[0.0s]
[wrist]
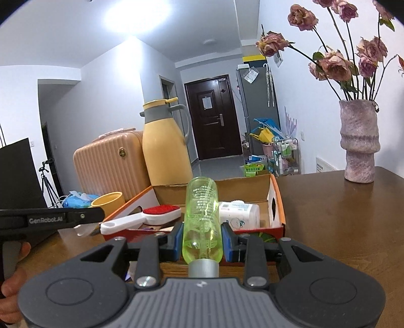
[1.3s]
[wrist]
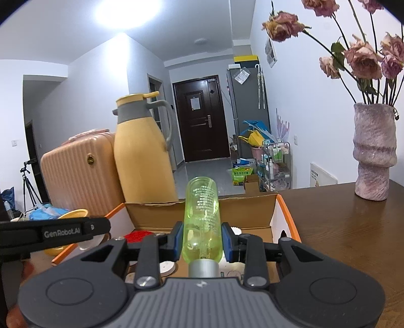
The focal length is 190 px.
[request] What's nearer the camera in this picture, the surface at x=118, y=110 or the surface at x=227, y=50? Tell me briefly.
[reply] The surface at x=118, y=110, I think.
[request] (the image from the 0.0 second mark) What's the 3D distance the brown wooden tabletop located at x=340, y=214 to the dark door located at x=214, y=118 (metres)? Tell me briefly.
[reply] About 4.51 m, straight-line.
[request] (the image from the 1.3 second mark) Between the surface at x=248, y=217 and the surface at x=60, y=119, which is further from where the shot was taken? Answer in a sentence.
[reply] The surface at x=60, y=119 is further.
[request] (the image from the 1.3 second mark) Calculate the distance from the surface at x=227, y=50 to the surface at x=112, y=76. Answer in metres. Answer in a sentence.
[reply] The distance is about 2.77 m.
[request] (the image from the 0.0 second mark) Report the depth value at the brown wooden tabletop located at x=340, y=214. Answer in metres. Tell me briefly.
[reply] 0.31 m.
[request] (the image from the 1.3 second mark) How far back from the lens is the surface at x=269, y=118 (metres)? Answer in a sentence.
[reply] It's roughly 2.57 m from the lens.
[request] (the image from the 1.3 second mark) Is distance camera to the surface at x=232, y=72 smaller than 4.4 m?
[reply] Yep.
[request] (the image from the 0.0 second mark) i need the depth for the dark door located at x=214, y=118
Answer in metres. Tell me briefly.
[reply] About 4.51 m from the camera.
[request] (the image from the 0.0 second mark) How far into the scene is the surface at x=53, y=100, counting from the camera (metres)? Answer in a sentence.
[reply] The depth is 2.95 m.
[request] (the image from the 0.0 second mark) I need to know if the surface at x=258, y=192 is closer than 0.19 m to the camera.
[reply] Nope.
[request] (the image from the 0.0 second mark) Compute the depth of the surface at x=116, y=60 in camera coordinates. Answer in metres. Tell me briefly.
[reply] 2.44 m from the camera.
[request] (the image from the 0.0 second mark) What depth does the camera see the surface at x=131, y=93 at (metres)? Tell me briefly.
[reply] Around 2.59 m.
